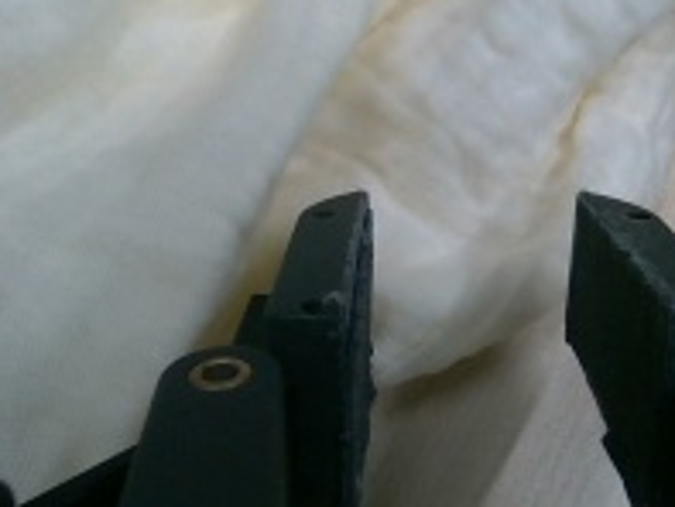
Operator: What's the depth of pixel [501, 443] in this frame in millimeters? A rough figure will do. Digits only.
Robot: 114
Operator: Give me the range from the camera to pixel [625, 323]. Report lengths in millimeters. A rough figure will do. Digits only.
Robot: 79
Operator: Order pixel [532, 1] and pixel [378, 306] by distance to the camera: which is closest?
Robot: pixel [378, 306]
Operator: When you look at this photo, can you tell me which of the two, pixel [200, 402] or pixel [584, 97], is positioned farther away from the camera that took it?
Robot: pixel [584, 97]
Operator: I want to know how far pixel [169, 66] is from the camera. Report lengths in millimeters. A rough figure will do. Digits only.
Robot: 109
